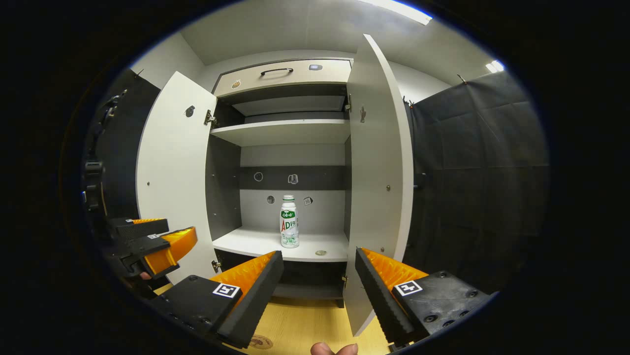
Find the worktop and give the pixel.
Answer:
(305, 326)

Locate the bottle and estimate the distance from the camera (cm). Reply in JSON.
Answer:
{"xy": [289, 228], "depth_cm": 50.2}

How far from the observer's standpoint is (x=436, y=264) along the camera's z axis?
2.303 ft

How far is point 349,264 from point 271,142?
0.632 metres

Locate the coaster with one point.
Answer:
(260, 341)

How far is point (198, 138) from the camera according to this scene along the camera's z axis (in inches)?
14.70

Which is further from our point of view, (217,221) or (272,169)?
(272,169)

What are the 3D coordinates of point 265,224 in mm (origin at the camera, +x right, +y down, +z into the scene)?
(-253, 241, 729)

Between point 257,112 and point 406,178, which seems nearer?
point 406,178

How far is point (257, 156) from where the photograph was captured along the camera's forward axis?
72.8 centimetres

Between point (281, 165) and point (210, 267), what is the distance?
1.922 feet

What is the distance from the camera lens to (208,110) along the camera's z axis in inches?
15.33

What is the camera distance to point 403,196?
0.514 ft

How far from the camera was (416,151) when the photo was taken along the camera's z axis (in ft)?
3.386

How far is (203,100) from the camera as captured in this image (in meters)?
0.349

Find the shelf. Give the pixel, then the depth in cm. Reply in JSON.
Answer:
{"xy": [261, 244], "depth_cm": 51.7}

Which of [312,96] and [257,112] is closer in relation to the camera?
[312,96]

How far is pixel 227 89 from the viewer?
16.30 inches

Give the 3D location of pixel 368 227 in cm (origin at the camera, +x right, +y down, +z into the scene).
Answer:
(9.6, 9.5, 26.8)

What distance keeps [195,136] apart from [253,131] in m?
0.211

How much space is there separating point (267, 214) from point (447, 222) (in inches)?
42.48
